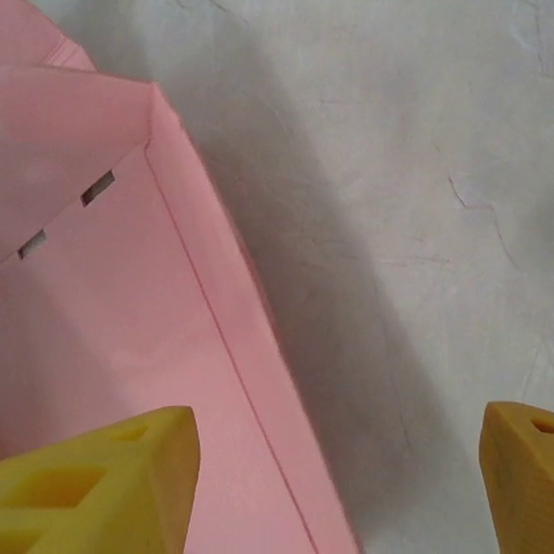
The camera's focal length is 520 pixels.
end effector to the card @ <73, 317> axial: 10.0 centimetres.
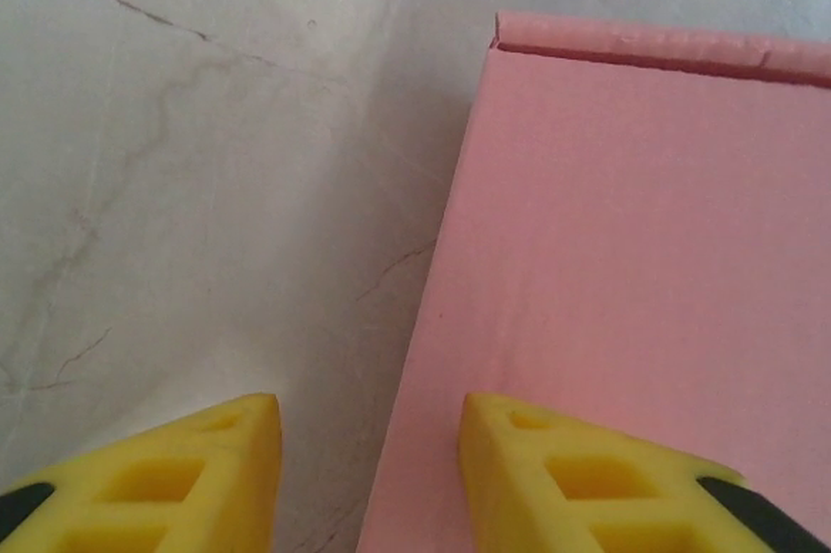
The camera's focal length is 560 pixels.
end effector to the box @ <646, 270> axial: 1.4 centimetres.
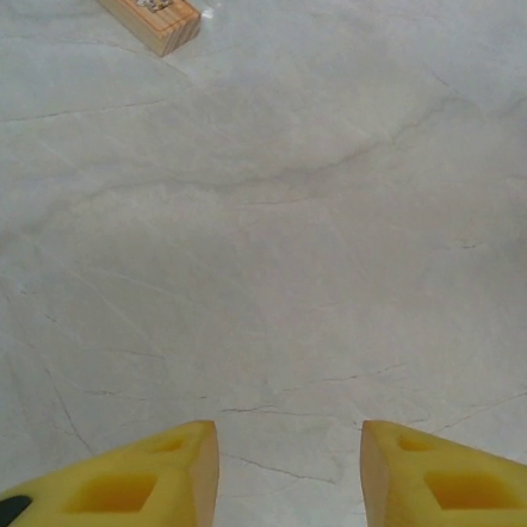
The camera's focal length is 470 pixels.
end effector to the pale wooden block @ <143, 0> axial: 20.8 centimetres.
